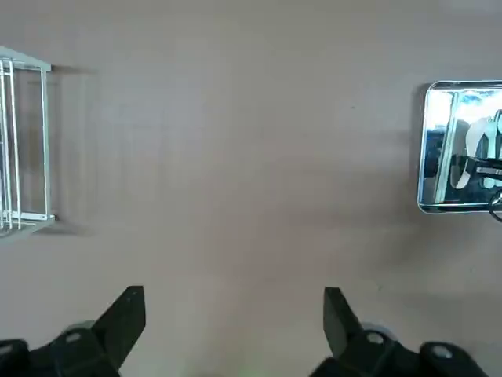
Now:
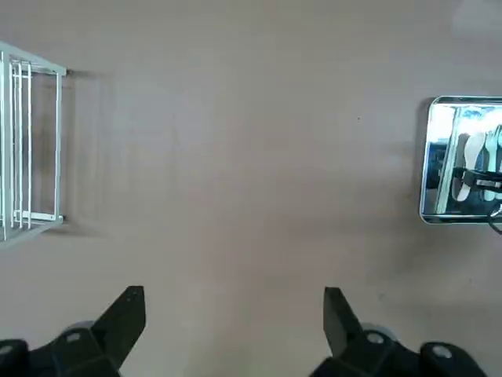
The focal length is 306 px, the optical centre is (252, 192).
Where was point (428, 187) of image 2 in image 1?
[426, 175]
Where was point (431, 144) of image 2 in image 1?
[428, 132]
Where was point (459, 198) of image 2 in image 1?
[458, 186]
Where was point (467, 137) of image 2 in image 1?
[465, 123]
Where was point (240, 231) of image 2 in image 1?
[234, 226]
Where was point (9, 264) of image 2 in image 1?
[2, 265]
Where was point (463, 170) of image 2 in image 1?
[466, 158]
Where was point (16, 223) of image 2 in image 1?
[6, 224]
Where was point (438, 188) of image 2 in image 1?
[436, 176]
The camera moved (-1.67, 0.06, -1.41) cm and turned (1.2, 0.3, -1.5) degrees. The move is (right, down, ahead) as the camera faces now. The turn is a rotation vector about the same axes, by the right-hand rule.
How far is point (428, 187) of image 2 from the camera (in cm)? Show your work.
In image 1: (426, 175)
Lens distortion: small
Corrected for the turn = (426, 175) rotated by (-1.2, -0.3, 1.5) degrees = (424, 186)
Shift in x = 424 - 428 = -4 px, too small to triangulate
Depth ≈ 64.2 cm
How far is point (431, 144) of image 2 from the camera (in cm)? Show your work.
In image 1: (428, 132)
Lens distortion: small
Corrected for the turn = (428, 132) rotated by (-1.2, -0.3, 1.5) degrees = (427, 143)
Shift in x = 427 - 431 = -4 px, too small to triangulate
Depth ≈ 63.2 cm
